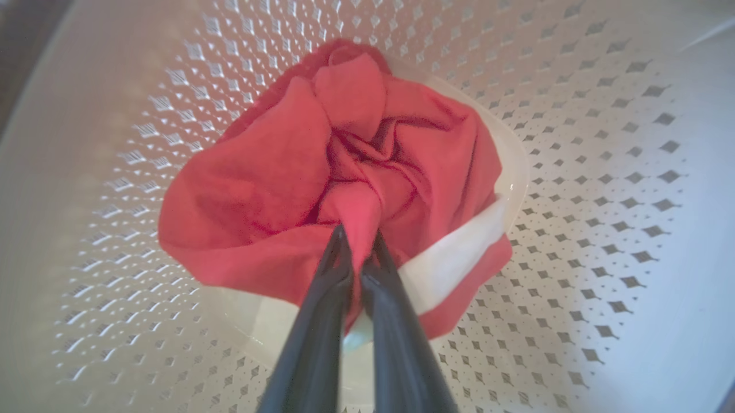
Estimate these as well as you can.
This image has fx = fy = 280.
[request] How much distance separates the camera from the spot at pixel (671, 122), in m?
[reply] 0.101 metres
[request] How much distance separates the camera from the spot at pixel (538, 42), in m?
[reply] 0.115 metres
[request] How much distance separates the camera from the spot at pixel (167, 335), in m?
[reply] 0.173 metres
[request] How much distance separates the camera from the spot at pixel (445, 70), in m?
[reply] 0.158 metres
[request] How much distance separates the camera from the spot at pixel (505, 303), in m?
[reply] 0.174 metres
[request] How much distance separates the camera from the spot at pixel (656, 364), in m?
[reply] 0.099 metres
